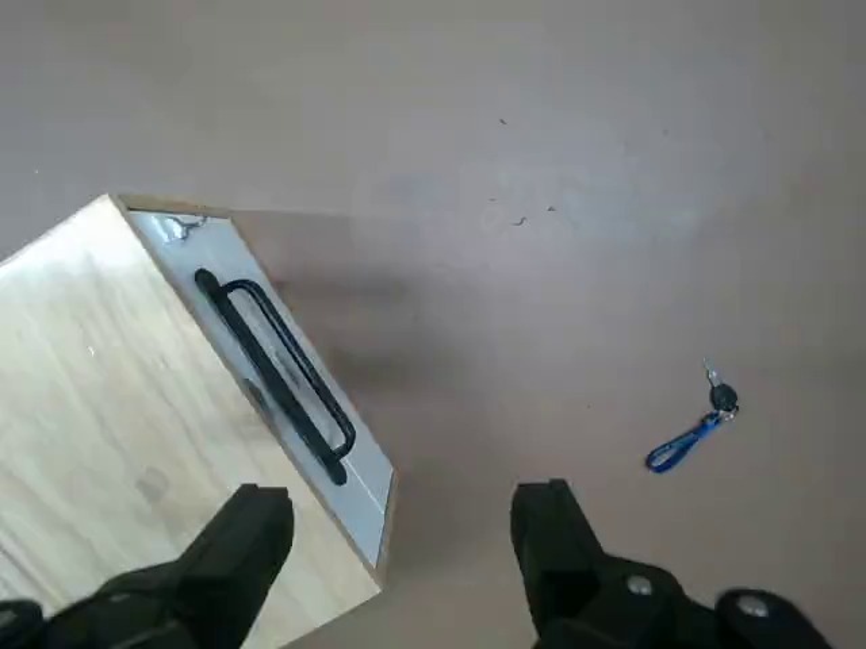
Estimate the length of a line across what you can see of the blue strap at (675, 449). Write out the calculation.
True size ≈ 9.7 cm
Edges: (649, 467), (721, 420)
Size in the image = √((721 - 649)² + (467 - 420)²) = 86 px
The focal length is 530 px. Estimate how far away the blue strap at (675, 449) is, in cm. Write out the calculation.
Depth = focal length × true size / size in the image = 530 × 9.7 / 86 = 59.8 cm
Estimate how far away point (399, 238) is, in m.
0.556
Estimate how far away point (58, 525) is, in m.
0.380
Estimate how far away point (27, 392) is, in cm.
36.2
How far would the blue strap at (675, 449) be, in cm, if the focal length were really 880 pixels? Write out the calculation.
Depth = focal length × true size / size in the image = 880 × 9.7 / 86 = 99.3 cm
